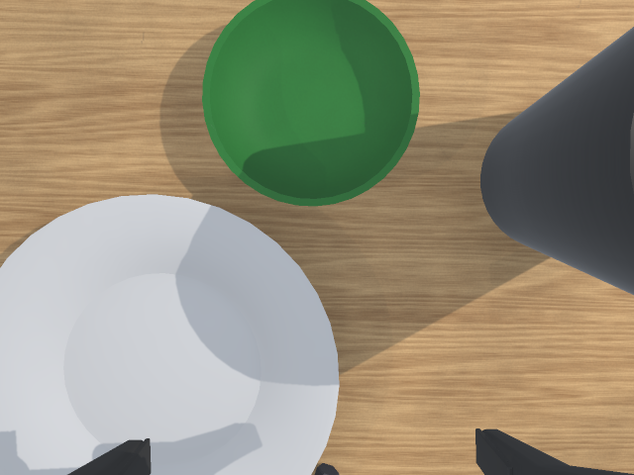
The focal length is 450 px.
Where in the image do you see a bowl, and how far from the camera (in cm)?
(310, 98), 19.3 cm

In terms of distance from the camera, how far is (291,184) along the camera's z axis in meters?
0.188

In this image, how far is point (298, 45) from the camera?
0.191 metres

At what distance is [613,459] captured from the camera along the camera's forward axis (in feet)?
0.691

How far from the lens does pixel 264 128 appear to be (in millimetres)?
194

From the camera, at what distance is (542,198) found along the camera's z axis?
0.134 m

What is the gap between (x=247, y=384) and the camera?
0.661 ft

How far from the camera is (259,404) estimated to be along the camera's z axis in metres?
0.201

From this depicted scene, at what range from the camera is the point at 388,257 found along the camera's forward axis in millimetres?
203

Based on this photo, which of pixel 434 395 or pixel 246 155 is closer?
pixel 246 155

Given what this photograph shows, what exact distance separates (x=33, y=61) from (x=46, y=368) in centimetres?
13.4

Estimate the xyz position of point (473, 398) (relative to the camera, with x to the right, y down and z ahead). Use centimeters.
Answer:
(7.2, 7.5, 20.8)

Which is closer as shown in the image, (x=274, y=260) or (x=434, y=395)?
(x=274, y=260)

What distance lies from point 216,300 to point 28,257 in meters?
0.078

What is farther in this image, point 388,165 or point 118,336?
point 118,336

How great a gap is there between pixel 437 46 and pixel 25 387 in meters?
0.233

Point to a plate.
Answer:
(161, 344)

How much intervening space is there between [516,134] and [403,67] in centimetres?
5.1

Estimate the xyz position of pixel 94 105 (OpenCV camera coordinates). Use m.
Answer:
(-0.097, -0.058, 0.196)
